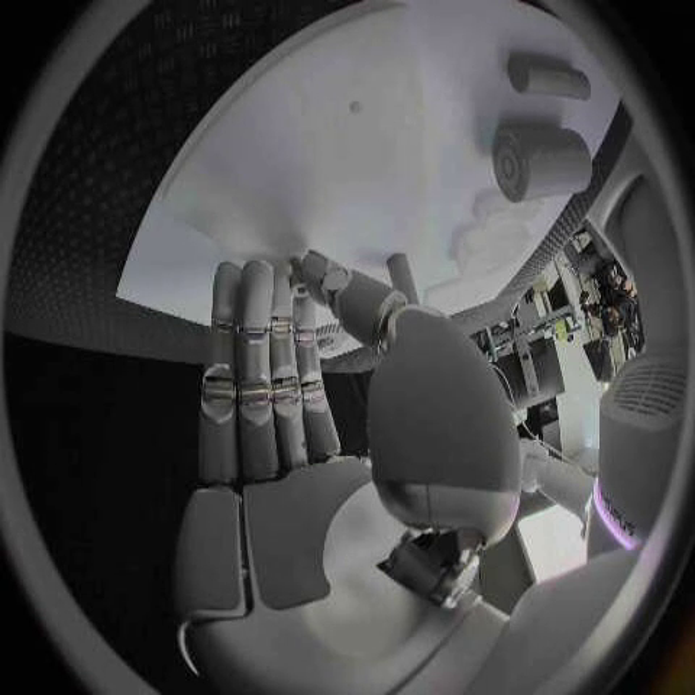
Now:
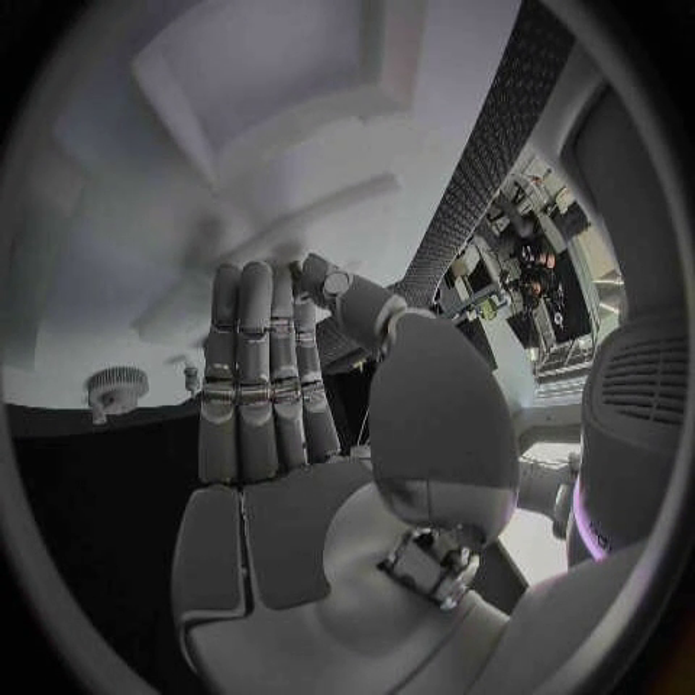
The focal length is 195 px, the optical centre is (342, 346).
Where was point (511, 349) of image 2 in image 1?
[582, 377]
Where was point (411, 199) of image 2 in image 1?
[509, 268]
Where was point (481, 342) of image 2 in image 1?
[552, 363]
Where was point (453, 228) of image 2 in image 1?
[530, 273]
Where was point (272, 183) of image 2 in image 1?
[465, 267]
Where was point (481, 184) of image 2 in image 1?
[547, 253]
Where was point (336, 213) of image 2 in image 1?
[479, 277]
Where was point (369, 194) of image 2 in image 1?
[493, 270]
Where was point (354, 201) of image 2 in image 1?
[487, 273]
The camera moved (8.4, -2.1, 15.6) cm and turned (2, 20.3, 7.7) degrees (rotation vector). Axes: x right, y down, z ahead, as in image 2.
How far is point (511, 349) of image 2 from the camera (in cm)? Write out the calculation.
Match in image 1: (582, 377)
Lens distortion: too large to triangulate
Estimated depth ~ 269.9 cm
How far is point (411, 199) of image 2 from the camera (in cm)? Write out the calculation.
Match in image 1: (509, 268)
Lens distortion: too large to triangulate
Estimated depth ~ 11.4 cm
